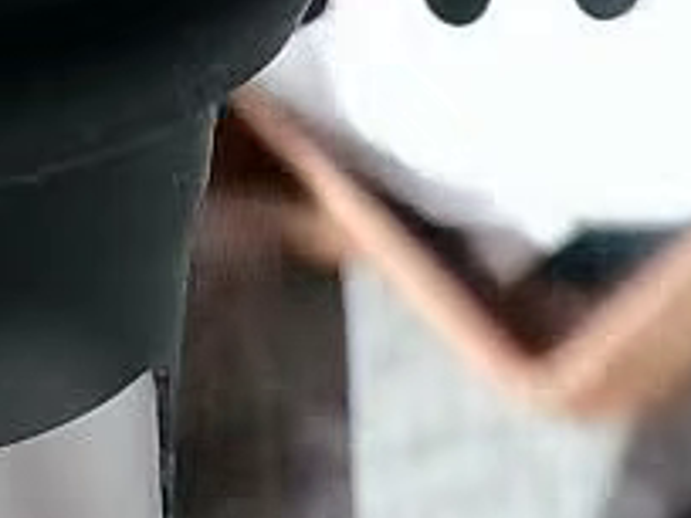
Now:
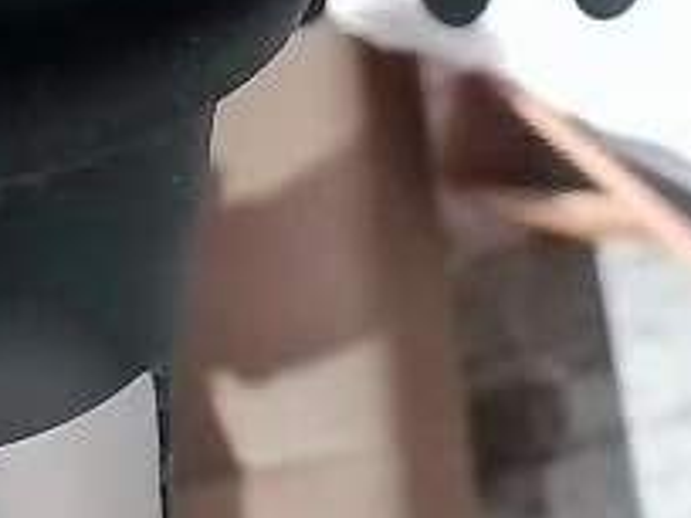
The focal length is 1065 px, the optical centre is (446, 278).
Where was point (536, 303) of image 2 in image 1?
[276, 330]
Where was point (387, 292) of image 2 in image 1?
hidden
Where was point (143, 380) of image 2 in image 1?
on the gripper
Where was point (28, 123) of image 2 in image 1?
on the gripper
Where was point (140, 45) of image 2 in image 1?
on the gripper
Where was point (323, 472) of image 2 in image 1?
out of view
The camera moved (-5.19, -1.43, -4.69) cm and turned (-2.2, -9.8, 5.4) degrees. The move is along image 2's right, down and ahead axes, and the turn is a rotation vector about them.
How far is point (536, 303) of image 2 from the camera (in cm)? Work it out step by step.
Same point in image 1: (276, 330)
Lens distortion: small
With the camera's turn undone = (276, 330) rotated by (2.2, 9.8, -5.4) degrees = (463, 296)
Shift in x = 463 − 536 = -73 px
Pixels from centre = 463 − 446 = 17 px
Depth = (focal length × move right − pixels from centre × move ahead) ÷ shift = (1065 × (-5.19) − 17 × (-4.69)) ÷ (-73) = (-5527.35 − (-79.73)) ÷ (-73) = -5447.62 ÷ (-73) = 74.6 cm
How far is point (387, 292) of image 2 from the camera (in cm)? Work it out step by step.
Same point in image 1: hidden, so can't triangulate
Depth by eye ≈ 56.8 cm
